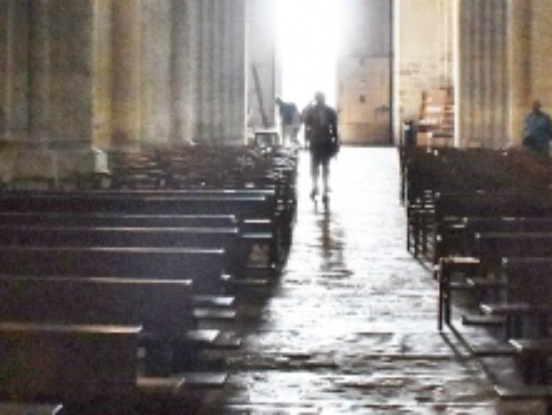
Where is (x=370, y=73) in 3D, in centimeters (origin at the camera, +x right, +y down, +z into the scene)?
(383, -539, 5477)

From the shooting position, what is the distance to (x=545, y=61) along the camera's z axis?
29712 millimetres

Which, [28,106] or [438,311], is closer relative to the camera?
[438,311]

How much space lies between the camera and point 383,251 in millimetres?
15683

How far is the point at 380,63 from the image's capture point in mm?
54745

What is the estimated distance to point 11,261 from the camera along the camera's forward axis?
6749 mm

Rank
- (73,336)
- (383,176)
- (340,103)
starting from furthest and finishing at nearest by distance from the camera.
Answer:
(340,103) > (383,176) > (73,336)

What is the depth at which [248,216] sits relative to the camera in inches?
449

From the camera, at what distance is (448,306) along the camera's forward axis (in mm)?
9792

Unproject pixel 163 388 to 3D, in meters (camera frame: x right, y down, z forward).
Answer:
(-0.44, 0.70, 5.36)

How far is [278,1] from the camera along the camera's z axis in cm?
5534

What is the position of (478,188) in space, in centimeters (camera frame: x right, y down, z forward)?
(204, -19, 1380)

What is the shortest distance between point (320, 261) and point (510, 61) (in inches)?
709

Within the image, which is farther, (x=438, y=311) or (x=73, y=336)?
(x=438, y=311)

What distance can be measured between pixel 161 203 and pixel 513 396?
4522 millimetres

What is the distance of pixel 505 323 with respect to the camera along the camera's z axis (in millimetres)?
8510

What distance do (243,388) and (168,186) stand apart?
8039mm

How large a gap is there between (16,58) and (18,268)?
28.9ft

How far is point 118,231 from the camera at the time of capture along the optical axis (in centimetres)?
803

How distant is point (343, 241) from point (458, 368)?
28.5 feet

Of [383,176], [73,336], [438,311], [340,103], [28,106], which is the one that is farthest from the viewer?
[340,103]

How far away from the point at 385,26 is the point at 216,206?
4450 cm

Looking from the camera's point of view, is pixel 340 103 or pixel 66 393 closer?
pixel 66 393
